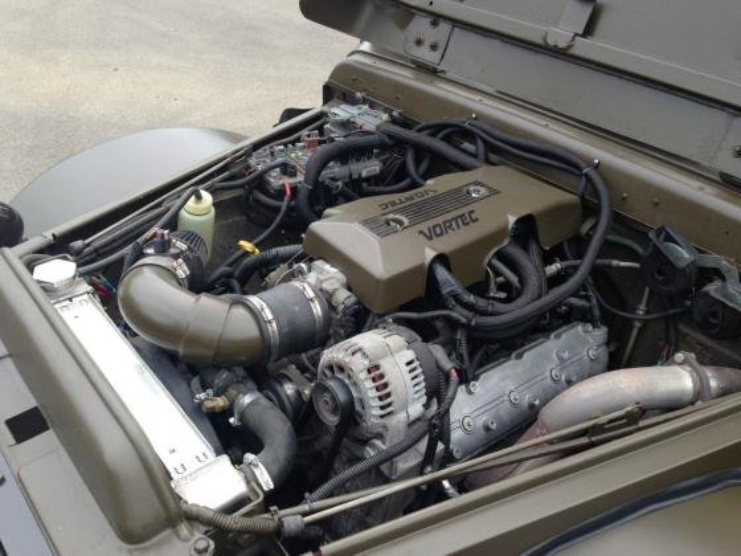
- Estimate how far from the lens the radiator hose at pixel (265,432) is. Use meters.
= 1.625
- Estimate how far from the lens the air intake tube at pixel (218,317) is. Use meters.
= 1.651
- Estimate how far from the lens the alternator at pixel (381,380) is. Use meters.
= 1.612
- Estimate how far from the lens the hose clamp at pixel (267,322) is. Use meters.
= 1.669
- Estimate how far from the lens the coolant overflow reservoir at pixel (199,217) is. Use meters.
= 1.988
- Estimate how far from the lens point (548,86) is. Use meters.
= 2.181
